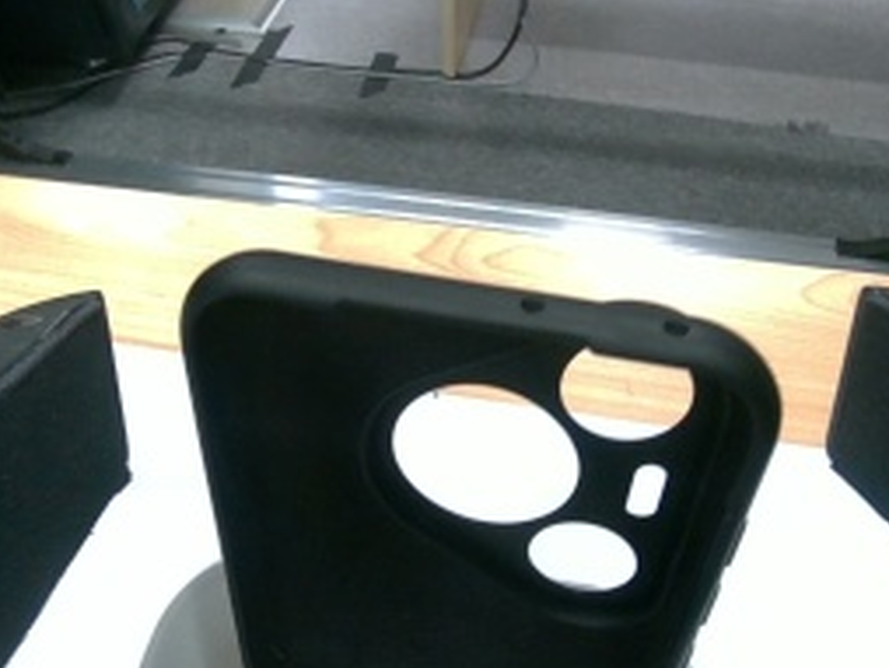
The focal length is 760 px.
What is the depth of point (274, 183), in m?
1.347
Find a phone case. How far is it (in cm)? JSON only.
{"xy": [425, 648], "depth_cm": 13.4}
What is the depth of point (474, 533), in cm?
12.3
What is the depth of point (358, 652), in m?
0.137
